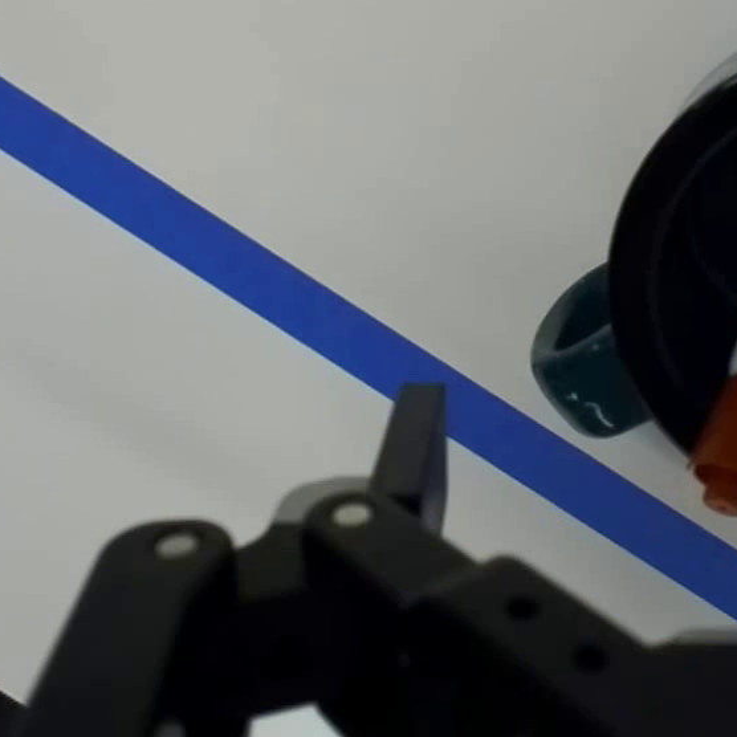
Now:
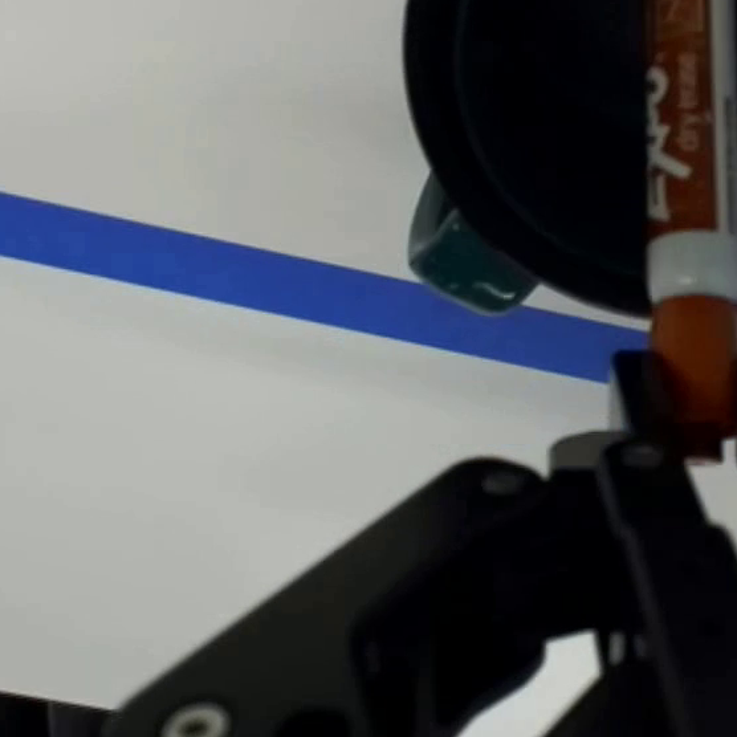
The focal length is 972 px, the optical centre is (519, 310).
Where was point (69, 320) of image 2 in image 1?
[180, 320]
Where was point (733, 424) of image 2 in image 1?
on the gripper
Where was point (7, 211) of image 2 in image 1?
[174, 209]
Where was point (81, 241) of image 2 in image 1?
[225, 257]
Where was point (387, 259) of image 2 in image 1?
[484, 367]
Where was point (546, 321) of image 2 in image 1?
[601, 474]
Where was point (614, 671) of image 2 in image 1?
on the gripper
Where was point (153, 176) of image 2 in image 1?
[313, 225]
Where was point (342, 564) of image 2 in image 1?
on the gripper
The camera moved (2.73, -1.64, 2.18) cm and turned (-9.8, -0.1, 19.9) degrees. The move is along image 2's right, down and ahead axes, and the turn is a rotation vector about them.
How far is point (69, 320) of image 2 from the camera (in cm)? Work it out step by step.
Match in image 1: (180, 320)
Lens distortion: small
Without the rotation = (180, 320) rotated by (9.8, 0.1, -19.9) degrees = (176, 272)
Disparity in x = 176 − 69 = 107 px
Pixels from centre = 176 − 519 = -343 px
Depth = (focal length × move right − pixels from centre × move ahead) ÷ disparity = (972 × 2.73 − (-343) × 2.18) ÷ 107 = (2653.56 − (-747.74)) ÷ 107 = 3401.3 ÷ 107 = 31.8 cm
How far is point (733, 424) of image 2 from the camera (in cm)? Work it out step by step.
Match in image 1: it moves with the camera, so can't triangulate
Depth ≈ 16.2 cm
